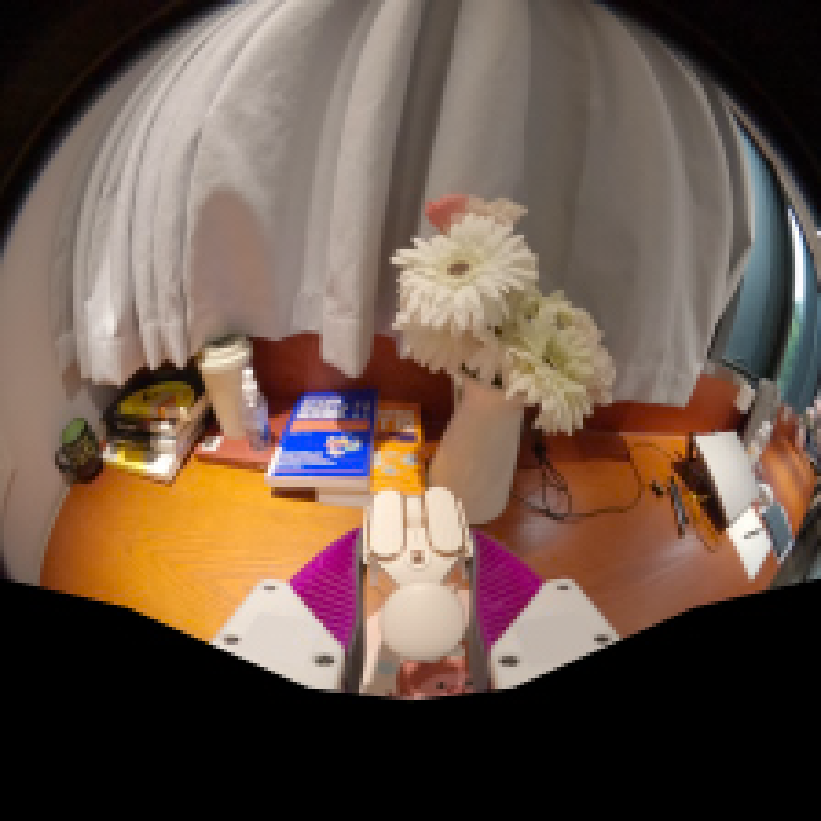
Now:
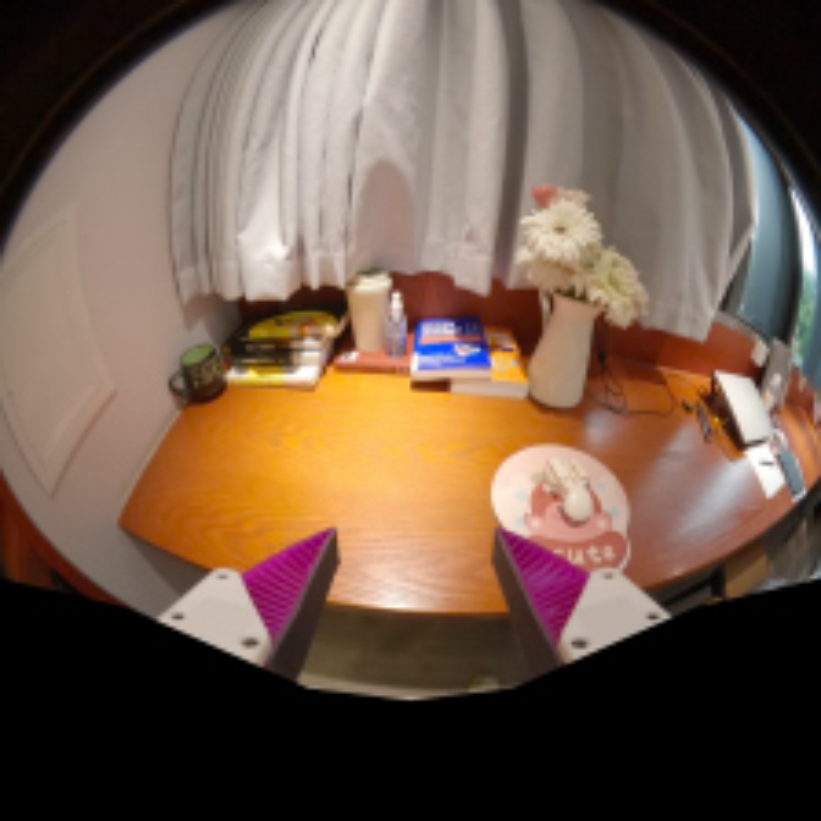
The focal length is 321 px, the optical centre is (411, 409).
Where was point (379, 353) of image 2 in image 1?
[242, 443]
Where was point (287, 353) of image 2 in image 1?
[148, 437]
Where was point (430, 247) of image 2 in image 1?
[306, 300]
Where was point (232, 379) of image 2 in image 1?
[106, 459]
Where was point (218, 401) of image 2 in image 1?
[95, 483]
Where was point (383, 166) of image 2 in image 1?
[220, 197]
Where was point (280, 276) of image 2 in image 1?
[112, 357]
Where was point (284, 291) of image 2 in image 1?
[118, 374]
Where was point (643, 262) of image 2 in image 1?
[610, 310]
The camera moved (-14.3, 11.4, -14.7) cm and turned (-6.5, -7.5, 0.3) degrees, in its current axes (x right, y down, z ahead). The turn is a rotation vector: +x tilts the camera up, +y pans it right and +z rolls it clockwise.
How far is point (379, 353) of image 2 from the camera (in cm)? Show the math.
Same point in image 1: (242, 443)
Lens distortion: too large to triangulate
Depth ≈ 65.3 cm
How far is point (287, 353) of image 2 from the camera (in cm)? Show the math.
Same point in image 1: (148, 437)
Lens distortion: too large to triangulate
Depth ≈ 60.4 cm
